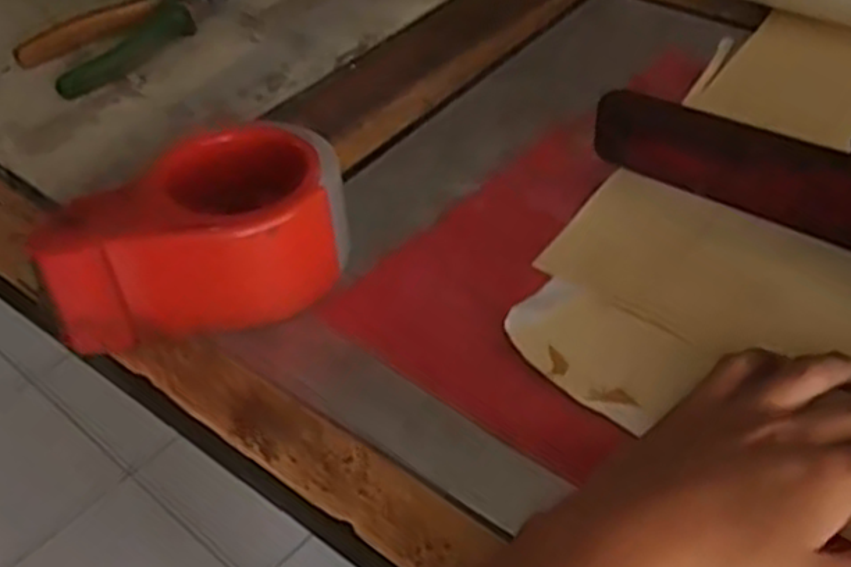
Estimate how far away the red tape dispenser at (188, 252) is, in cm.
44.8
